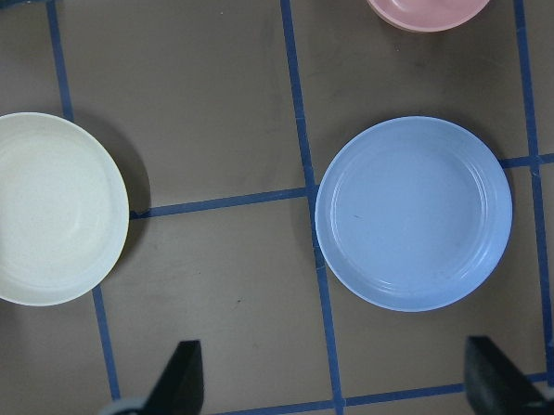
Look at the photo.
Input: If the white plate @ (413, 206) were slid sideways to the nearer side edge of the photo, which edge would it reach, right or left?
Output: right
Input: In a left-to-right scan of the image, is the white plate @ (413, 206) met after or before the midpoint?
Output: after
